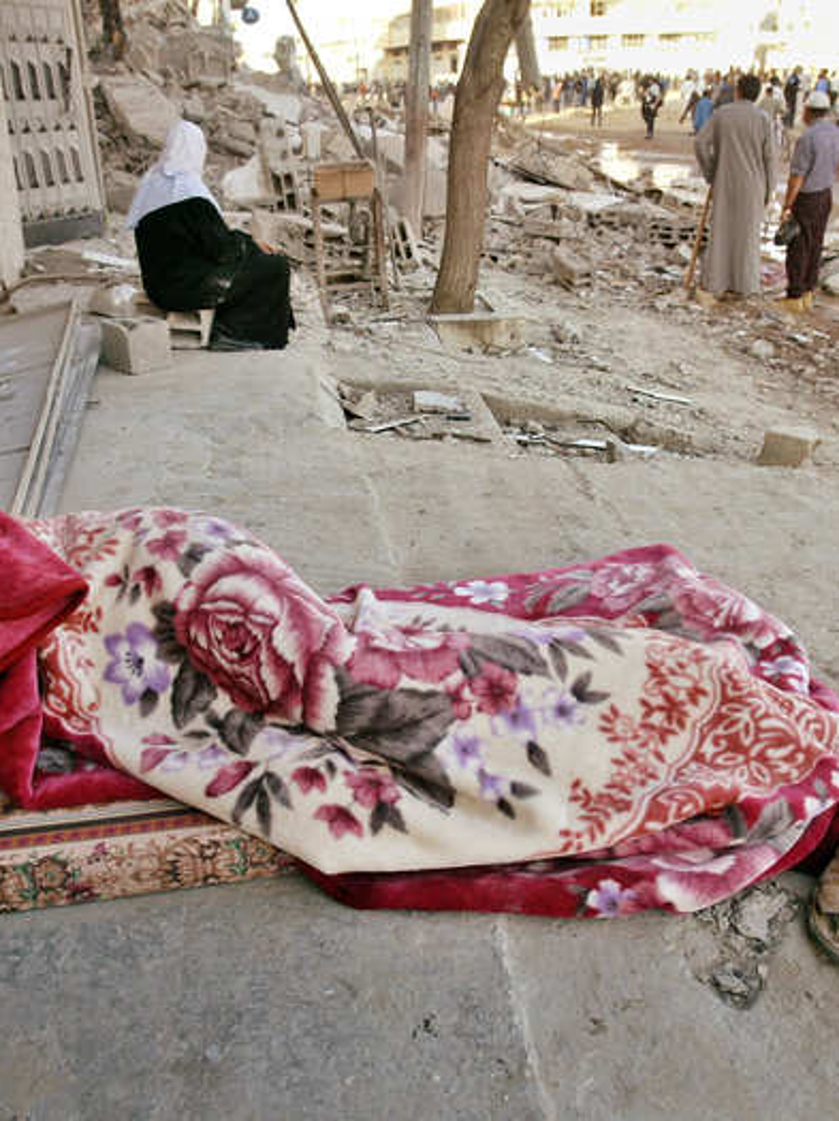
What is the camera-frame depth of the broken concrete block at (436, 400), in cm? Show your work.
Edge pixels: (412, 400), (465, 405)
Real size across the line of sight ≈ 29.6 cm
Size in the image = √((465 - 412)² + (405 - 400)²) = 53 px
Focal length ≈ 950 px
Depth = focal length × real size / size in the image = 950 × 29.6 / 53 = 530.6 cm
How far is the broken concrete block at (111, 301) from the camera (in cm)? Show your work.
Edge pixels: (89, 299), (138, 299)
Real size across the line of sight ≈ 30.3 cm
Size in the image = 138 - 89 = 49 px
Depth = focal length × real size / size in the image = 950 × 30.3 / 49 = 587.4 cm
